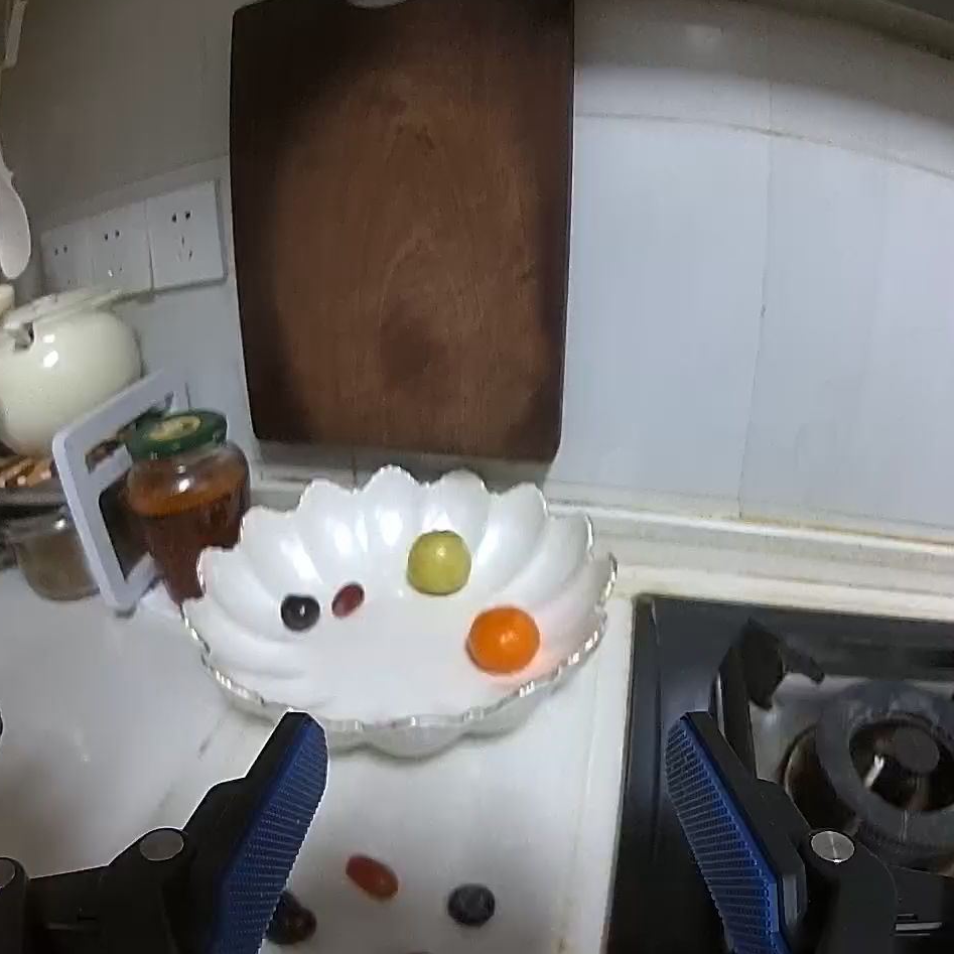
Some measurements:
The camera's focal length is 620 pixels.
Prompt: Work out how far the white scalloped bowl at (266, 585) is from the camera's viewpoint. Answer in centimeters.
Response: 44.6 cm

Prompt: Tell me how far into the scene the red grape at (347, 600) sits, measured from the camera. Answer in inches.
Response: 17.6 in

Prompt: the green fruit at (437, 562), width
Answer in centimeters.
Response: 4.7 cm

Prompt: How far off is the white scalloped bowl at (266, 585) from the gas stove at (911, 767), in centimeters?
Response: 44.1 cm

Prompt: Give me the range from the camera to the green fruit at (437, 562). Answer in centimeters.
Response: 45.4 cm

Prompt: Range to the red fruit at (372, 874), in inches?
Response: 10.6 in

